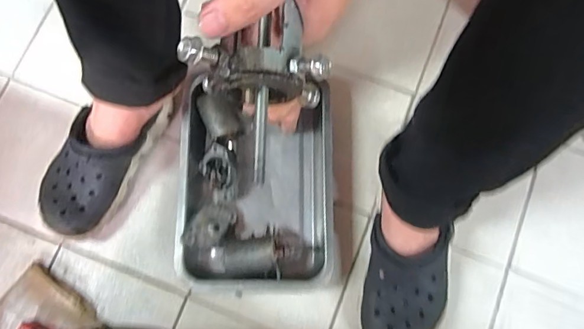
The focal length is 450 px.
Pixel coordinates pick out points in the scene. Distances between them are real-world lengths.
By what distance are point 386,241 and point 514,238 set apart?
219 millimetres

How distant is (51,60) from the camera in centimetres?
72.4

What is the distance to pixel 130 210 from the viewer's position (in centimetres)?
66.1

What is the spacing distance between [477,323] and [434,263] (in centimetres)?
12.2

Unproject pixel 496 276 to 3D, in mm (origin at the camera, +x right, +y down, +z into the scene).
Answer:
(287, 157, 630)

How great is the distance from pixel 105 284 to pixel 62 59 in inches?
14.41

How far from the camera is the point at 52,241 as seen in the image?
651mm

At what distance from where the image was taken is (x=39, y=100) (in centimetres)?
70.5

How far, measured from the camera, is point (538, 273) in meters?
0.652

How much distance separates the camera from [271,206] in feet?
2.139

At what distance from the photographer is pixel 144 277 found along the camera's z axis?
64.0 centimetres

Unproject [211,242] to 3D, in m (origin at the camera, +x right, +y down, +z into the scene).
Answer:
(-0.110, 0.107, 0.614)

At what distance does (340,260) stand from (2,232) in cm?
49.4

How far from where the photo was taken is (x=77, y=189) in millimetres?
608

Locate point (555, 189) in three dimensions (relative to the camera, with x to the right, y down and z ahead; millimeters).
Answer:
(401, 37, 682)

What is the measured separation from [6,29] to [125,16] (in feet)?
1.338

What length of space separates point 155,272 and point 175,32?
0.334 meters

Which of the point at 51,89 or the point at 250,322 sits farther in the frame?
the point at 51,89

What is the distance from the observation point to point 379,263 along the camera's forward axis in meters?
0.573

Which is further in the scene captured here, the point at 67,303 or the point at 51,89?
the point at 51,89
